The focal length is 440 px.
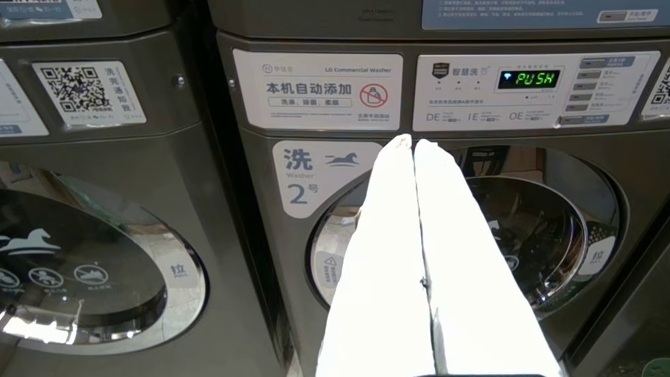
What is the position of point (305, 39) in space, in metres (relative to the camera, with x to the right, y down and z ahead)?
(-0.031, -0.157, 0.477)

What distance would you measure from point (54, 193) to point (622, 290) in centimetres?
104.2

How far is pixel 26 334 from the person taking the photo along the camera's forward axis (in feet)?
3.021

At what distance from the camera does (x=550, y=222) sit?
71.1 centimetres

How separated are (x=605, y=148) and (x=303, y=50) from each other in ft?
1.384

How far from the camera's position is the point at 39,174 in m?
0.633

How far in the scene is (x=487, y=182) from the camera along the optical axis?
643 mm

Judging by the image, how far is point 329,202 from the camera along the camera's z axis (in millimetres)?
659

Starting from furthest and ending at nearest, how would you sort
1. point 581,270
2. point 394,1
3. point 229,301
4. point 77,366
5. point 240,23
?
point 77,366 → point 229,301 → point 581,270 → point 240,23 → point 394,1

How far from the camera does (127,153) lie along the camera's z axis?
1.993 feet

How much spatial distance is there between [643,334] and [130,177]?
1055 millimetres

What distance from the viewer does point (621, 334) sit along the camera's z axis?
958 mm

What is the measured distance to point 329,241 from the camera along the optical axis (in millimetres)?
736

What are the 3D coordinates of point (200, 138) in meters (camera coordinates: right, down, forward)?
(-0.179, -0.068, 0.621)

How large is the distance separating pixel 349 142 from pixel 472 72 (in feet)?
0.568

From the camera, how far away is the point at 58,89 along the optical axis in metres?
0.535

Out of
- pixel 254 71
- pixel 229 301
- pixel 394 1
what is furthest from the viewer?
pixel 229 301

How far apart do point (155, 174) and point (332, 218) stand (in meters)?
0.258

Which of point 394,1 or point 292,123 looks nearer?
point 394,1

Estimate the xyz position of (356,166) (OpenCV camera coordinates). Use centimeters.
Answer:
(2.9, -3.0, 60.5)

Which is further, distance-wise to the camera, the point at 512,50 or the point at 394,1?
the point at 512,50

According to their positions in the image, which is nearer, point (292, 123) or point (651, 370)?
point (292, 123)

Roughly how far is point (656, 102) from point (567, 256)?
0.334 m
